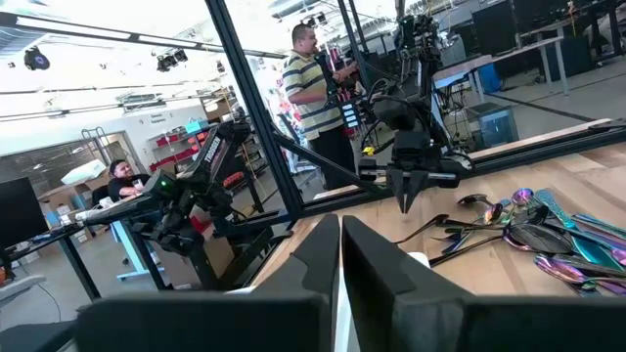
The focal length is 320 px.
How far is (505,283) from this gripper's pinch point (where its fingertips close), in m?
0.344

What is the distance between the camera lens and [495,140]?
2.406 meters

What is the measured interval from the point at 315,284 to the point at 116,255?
3.809 meters

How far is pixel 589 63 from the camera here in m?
4.225

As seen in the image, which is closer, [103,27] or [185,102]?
[103,27]

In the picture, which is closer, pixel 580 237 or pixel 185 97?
pixel 580 237

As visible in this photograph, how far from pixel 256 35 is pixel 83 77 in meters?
2.428

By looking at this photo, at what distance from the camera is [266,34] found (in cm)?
474.6

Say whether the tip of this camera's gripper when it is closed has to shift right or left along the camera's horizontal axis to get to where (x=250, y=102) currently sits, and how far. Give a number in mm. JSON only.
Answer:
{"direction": "left", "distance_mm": 159}

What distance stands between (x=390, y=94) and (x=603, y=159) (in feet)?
1.274

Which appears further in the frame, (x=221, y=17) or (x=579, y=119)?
(x=579, y=119)

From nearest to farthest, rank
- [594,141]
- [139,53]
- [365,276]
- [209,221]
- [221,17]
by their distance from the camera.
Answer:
[365,276]
[594,141]
[221,17]
[209,221]
[139,53]

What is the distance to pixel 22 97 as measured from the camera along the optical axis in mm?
3749

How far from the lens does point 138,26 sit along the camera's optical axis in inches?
159.17

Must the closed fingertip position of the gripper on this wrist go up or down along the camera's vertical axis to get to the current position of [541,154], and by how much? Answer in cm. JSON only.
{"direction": "up", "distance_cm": 5.6}

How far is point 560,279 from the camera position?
1.052 feet

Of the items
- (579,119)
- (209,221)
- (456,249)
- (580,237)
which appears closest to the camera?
(580,237)

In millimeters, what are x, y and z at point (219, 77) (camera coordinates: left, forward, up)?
(1501, 5191, 1565)

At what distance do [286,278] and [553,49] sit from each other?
5.534 meters

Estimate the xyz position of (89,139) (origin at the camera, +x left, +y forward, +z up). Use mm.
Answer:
(2958, 4210, 455)

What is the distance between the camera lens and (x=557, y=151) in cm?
63.8

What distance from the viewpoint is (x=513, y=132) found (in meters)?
2.366

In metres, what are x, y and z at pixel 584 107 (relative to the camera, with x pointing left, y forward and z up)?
(-2.775, 3.208, 0.675)

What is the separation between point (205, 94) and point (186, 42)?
0.802 m

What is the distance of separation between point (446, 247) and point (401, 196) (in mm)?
125

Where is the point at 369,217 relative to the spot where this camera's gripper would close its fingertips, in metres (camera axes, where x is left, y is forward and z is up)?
(-0.113, 0.574, -0.076)

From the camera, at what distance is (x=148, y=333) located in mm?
35
